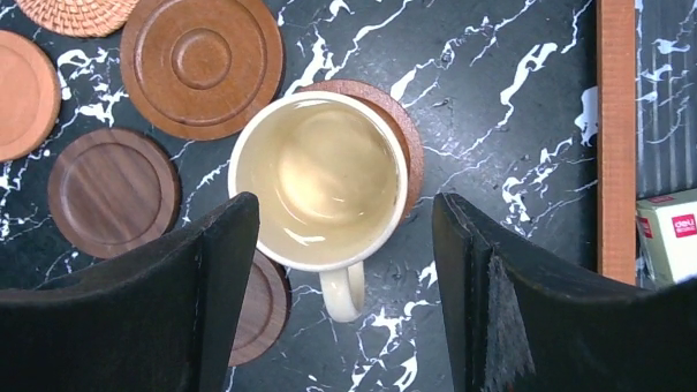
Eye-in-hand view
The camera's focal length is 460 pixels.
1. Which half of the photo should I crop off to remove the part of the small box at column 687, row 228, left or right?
right
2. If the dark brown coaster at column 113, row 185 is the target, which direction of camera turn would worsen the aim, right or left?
right
